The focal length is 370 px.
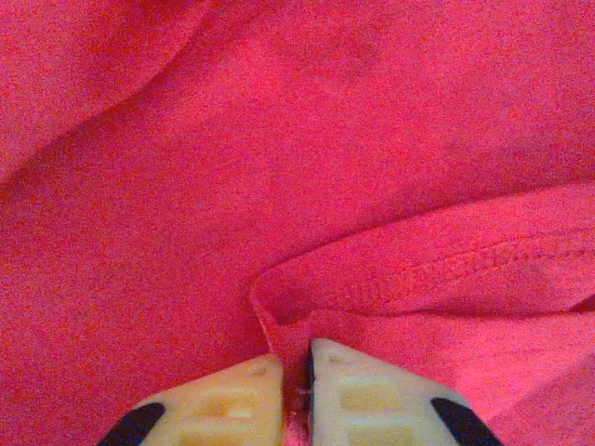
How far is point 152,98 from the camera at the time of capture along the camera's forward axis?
82 mm

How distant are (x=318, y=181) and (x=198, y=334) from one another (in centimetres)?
5.1

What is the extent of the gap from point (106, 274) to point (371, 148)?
7.2 centimetres

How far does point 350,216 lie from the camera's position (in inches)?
3.71

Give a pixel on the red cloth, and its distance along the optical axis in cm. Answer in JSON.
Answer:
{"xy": [390, 269], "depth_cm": 9.4}

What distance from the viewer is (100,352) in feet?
0.301

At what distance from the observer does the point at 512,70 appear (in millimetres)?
89

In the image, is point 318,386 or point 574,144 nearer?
point 318,386

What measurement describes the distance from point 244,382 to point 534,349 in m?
0.081

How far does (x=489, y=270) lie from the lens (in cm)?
9.5

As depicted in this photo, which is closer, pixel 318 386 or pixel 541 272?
pixel 318 386

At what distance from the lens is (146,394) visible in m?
0.096

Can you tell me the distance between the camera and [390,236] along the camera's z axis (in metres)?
0.094

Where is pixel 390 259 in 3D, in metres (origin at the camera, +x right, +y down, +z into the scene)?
(0.025, 0.009, 0.094)

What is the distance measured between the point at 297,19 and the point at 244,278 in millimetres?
63

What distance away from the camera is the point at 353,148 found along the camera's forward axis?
0.299 ft

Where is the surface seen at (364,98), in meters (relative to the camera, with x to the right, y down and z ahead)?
(0.018, -0.031, 0.089)
